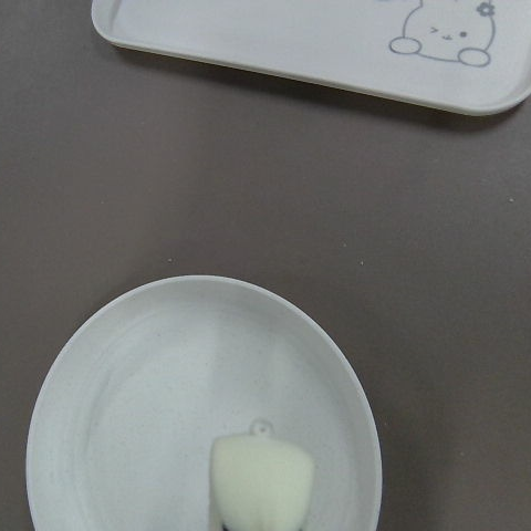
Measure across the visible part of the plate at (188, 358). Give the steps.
Physical span ≈ 19.2 cm
Edge pixels: (37, 403), (367, 403)
Span in the image = 367 − 37 = 330 px
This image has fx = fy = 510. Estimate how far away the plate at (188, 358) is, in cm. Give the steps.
Distance from the camera = focal length × physical span ÷ span in the image = 510 × 19.2 ÷ 330 = 29.7 cm
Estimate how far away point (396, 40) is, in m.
0.327
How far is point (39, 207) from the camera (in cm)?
37.3
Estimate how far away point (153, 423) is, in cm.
31.1
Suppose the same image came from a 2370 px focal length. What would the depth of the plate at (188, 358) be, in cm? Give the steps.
Distance from the camera = focal length × physical span ÷ span in the image = 2370 × 19.2 ÷ 330 = 137.9 cm
